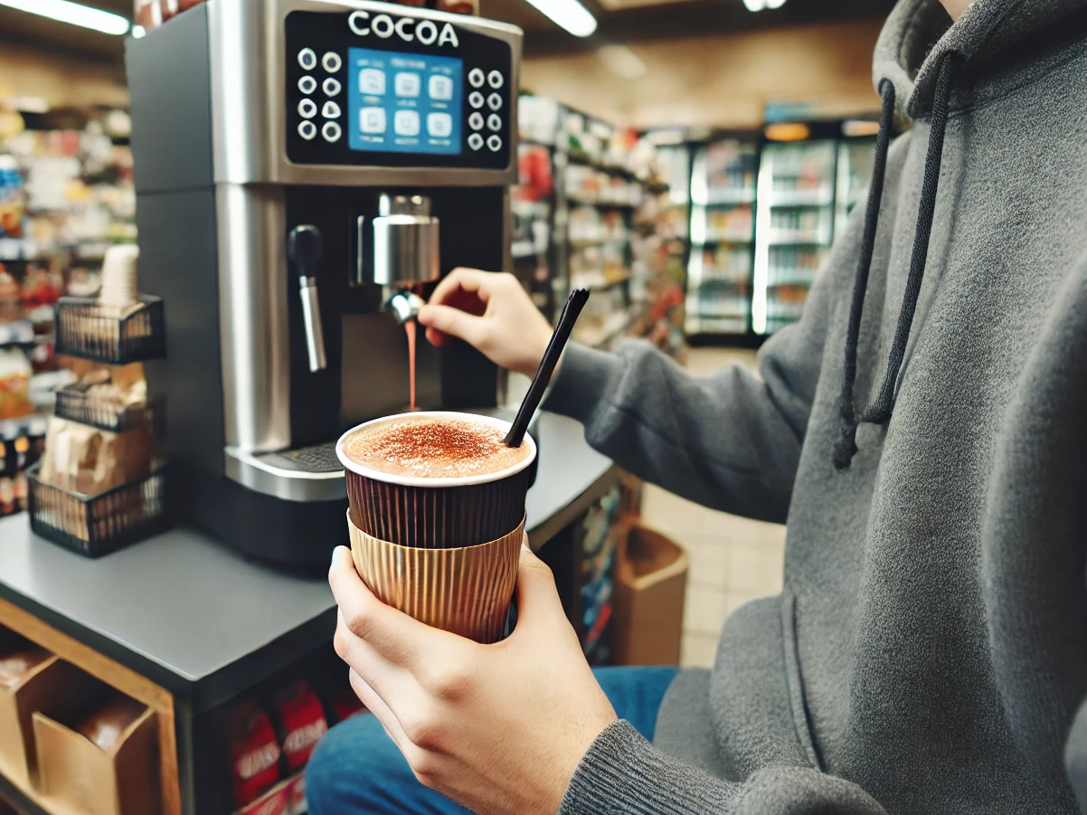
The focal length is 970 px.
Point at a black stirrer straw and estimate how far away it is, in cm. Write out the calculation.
Location: (548, 365)
Edges: (509, 447), (581, 288)
Size in pixels = sqrt((581 - 509)**2 + (447 - 288)**2) = 175 px
Physical size ~ 9.7 cm
Depth = focal length * physical size / size in pixels = 970 * 9.7 / 175 = 53.8 cm
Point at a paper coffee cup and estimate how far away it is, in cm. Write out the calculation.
Location: (436, 495)
Edges: (347, 494), (525, 497)
Size in pixels = sqrt((525 - 347)**2 + (497 - 494)**2) = 178 px
Physical size ~ 9.2 cm
Depth = focal length * physical size / size in pixels = 970 * 9.2 / 178 = 50.1 cm
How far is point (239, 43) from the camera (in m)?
0.738
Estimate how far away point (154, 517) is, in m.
0.863
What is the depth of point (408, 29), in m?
0.797
